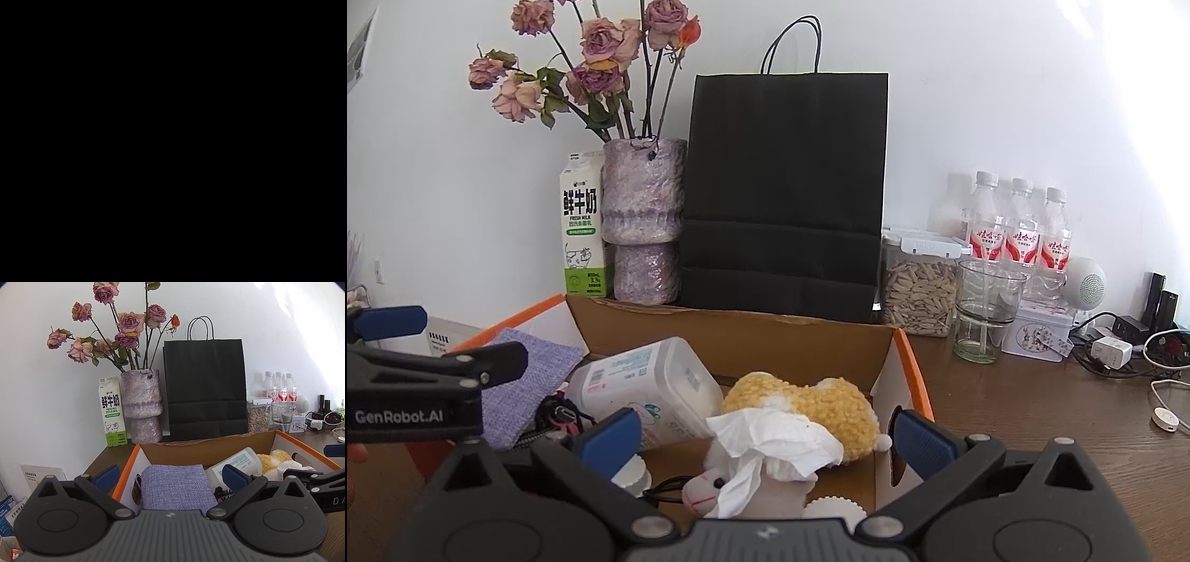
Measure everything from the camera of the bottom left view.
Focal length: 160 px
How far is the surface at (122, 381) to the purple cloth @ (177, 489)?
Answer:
About 409 mm
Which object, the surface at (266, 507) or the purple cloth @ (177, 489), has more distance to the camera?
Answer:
The purple cloth @ (177, 489)
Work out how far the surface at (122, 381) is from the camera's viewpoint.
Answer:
About 479 mm
